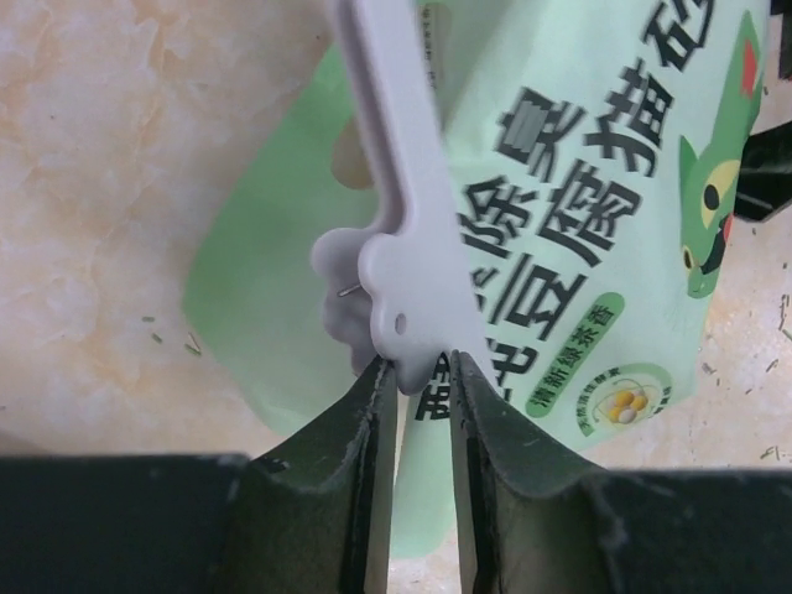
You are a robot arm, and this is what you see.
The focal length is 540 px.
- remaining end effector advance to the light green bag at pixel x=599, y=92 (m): 0.061
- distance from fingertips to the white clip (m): 0.020
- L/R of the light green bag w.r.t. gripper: right
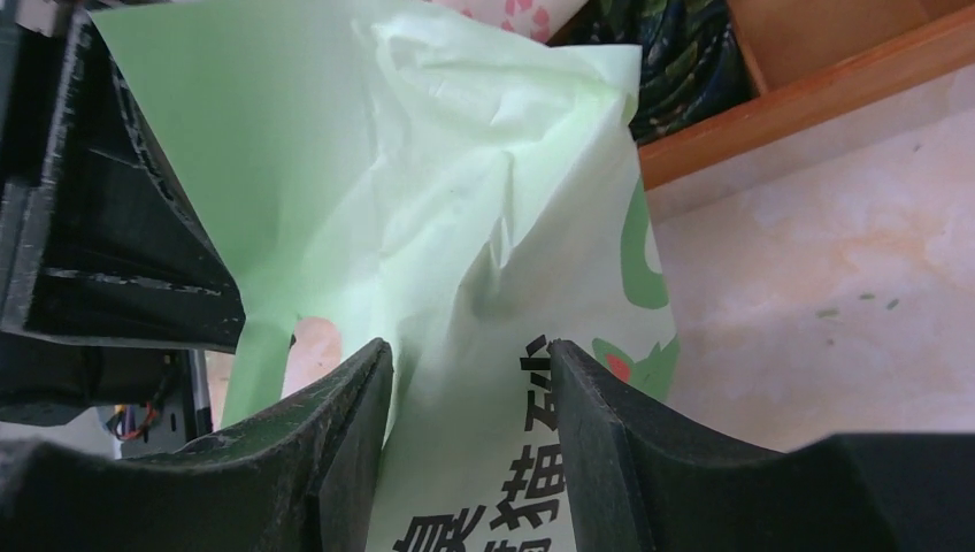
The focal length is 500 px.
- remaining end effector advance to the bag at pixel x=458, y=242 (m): 0.018
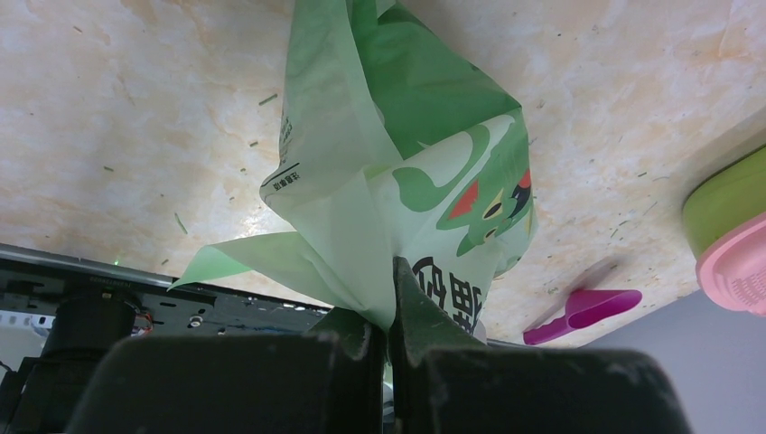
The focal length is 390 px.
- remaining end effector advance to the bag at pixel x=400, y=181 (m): 0.016
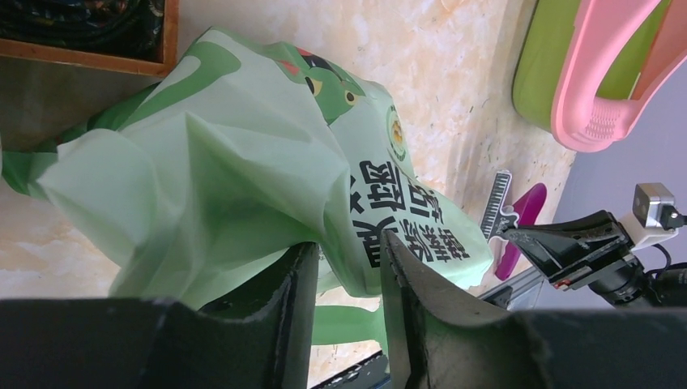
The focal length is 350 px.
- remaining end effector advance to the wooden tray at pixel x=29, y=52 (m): 0.058
